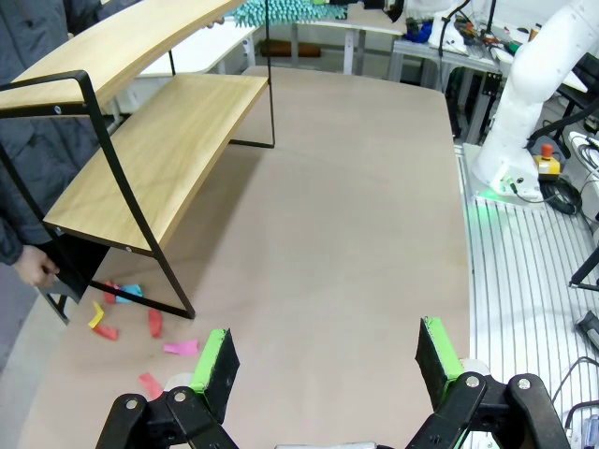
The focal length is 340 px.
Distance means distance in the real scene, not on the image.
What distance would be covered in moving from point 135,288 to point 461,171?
0.85 m

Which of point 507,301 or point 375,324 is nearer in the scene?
point 375,324

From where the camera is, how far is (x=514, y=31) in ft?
6.42

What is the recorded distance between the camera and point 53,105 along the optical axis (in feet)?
0.66

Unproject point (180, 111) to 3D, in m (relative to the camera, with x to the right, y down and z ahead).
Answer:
(-0.198, -0.194, 0.505)

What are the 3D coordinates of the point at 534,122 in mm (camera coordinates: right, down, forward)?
(571, -269, 669)

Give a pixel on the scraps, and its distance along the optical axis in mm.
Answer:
(154, 324), 443 mm

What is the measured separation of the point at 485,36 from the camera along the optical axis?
1704 mm

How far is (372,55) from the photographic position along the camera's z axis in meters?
3.27

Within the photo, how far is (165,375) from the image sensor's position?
1.303 feet

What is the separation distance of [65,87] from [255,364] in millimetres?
377

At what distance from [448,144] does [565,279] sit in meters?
0.44

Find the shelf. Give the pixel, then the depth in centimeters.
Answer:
[141, 151], 44.0 centimeters

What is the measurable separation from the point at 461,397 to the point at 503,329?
2.050 ft

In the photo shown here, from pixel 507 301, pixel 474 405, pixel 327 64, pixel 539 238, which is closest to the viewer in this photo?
pixel 474 405

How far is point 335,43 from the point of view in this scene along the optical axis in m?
3.06

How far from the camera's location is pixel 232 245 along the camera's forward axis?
1.756ft

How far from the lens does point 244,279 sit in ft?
1.63

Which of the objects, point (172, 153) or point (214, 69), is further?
point (214, 69)
